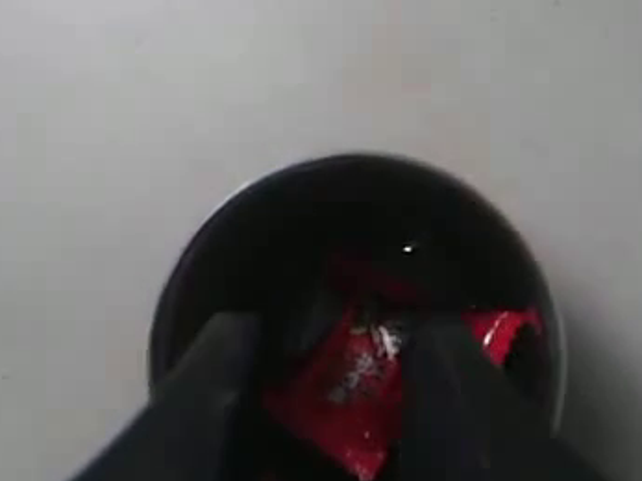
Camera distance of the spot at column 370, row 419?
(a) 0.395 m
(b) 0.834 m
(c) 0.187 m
c
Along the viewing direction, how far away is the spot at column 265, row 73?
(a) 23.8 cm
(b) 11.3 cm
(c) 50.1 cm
a
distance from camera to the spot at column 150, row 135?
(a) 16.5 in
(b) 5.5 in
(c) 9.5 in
c
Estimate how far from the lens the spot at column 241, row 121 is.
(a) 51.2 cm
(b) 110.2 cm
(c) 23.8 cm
c
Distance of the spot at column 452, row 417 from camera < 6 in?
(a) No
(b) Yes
b
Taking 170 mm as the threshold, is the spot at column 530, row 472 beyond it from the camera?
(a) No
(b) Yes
a
